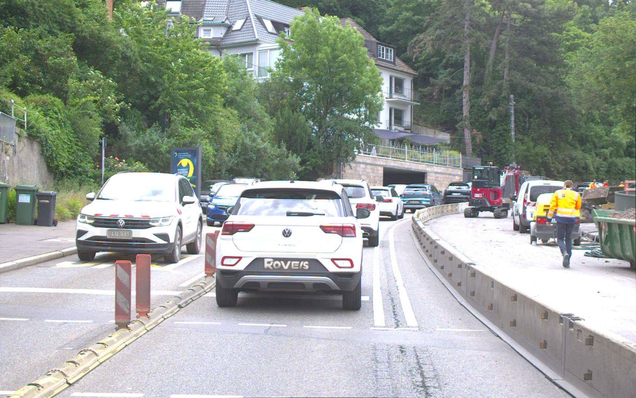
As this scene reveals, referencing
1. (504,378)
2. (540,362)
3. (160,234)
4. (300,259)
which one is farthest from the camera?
(160,234)

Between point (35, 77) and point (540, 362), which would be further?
point (35, 77)

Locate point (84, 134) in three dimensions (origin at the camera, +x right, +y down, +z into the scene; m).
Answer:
(-8.46, -2.21, 41.57)

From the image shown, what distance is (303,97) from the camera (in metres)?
76.5

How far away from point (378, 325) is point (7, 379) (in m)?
4.79

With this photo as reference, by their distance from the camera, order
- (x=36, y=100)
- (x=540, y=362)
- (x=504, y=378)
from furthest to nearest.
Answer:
(x=36, y=100) > (x=540, y=362) > (x=504, y=378)

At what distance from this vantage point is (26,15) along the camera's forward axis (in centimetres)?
4432

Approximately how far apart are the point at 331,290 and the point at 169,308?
191cm

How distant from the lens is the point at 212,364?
961 centimetres

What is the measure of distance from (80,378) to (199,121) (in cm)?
4321

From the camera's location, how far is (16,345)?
417 inches

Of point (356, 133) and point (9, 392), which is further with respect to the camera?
point (356, 133)

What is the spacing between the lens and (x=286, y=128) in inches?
2676

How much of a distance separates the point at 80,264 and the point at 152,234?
4.60ft

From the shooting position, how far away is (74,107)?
135 feet

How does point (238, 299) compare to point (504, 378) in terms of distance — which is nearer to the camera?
point (504, 378)

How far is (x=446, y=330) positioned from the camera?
40.0ft

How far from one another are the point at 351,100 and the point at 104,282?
194 ft

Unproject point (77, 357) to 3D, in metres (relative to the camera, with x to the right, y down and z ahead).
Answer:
(-2.07, 1.40, 9.85)

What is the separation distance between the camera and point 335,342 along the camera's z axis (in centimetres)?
1111

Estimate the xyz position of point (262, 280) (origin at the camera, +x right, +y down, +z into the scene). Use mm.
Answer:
(-600, 946, 12674)

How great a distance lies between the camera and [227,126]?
54544 mm

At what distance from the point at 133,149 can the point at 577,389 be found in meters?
39.9
